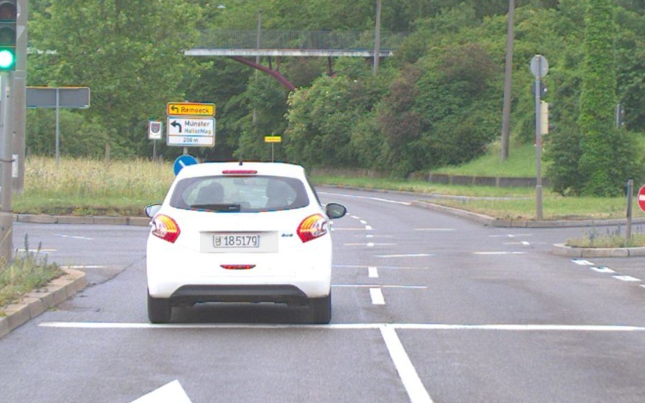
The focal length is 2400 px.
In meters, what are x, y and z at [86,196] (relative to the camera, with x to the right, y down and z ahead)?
(-4.88, -0.09, 49.38)

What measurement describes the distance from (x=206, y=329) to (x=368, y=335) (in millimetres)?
1441

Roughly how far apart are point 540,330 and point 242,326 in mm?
2645

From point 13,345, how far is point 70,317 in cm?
353

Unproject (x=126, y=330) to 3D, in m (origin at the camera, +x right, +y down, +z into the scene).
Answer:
(-1.71, 1.11, 20.82)

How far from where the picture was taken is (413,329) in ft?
68.8

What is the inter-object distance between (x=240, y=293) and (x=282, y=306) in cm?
85

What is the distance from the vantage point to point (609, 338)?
2021 centimetres

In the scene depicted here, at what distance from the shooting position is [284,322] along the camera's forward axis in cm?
2168

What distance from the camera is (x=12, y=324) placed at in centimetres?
1966

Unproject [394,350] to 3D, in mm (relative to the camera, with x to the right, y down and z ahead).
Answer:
(562, 1170, 18903)

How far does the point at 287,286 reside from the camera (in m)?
20.5

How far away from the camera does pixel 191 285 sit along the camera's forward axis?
2057 centimetres

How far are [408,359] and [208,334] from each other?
3.00 metres

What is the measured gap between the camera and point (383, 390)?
1571cm

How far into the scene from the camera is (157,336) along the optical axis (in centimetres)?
1992

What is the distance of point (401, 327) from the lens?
69.8 feet
